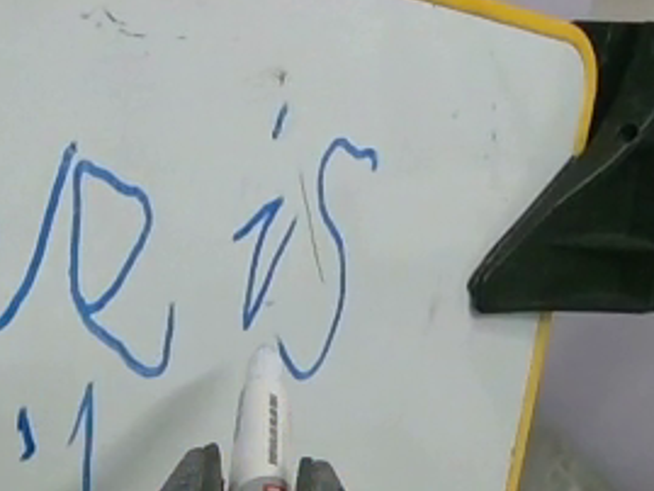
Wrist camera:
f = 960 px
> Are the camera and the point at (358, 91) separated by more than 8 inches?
Yes.
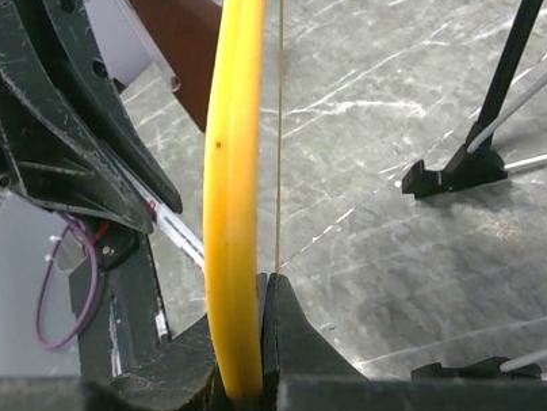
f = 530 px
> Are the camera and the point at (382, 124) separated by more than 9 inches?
Yes.
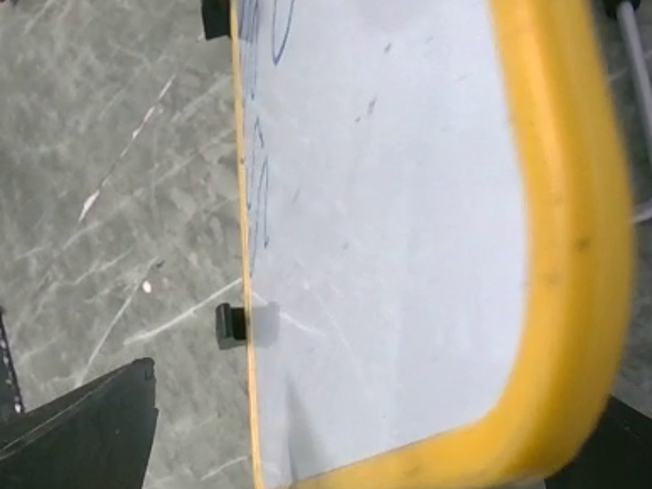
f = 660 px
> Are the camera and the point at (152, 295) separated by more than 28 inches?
No.
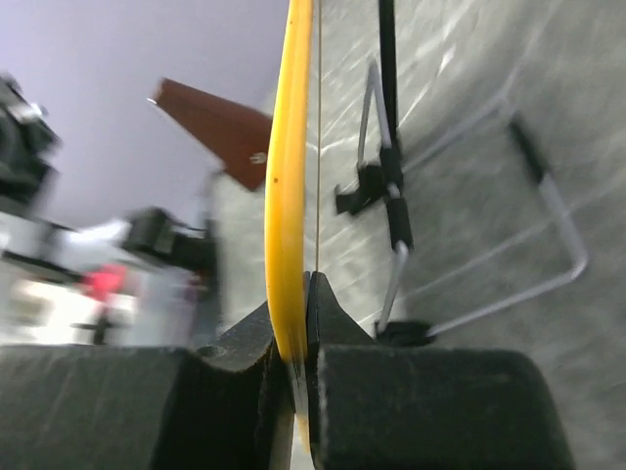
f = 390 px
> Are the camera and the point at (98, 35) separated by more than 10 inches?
Yes.
